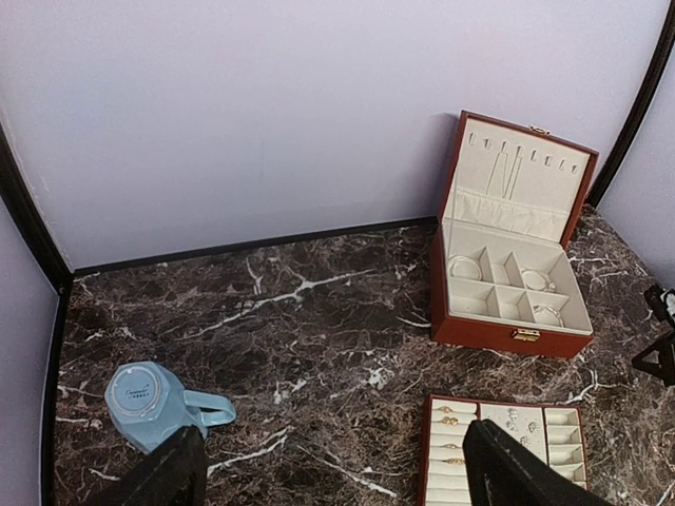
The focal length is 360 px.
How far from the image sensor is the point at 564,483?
5.3cm

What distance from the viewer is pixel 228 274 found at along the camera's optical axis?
1.638 feet

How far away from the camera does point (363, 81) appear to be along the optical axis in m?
0.428

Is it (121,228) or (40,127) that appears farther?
(121,228)

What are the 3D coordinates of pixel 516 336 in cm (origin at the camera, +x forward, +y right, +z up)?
(40.7, 23.7, -10.4)

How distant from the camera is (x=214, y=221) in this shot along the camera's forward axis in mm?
524

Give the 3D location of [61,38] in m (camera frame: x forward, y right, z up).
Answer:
(0.272, -0.294, 0.238)

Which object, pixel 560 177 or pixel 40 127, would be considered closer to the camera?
pixel 40 127

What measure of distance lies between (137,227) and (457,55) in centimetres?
52.1

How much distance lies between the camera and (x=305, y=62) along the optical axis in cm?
39.1

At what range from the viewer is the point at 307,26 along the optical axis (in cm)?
35.9

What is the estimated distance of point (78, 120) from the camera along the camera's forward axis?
1.139ft

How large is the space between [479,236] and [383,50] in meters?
0.307

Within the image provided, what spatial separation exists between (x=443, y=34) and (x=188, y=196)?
41.4 cm

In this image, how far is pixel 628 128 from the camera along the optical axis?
62.5 centimetres

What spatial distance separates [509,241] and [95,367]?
0.617 m

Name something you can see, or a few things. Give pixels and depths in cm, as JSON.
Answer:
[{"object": "cream-lined tray", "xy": [424, 459], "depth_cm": 32.4}]

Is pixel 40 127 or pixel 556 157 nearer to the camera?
pixel 40 127
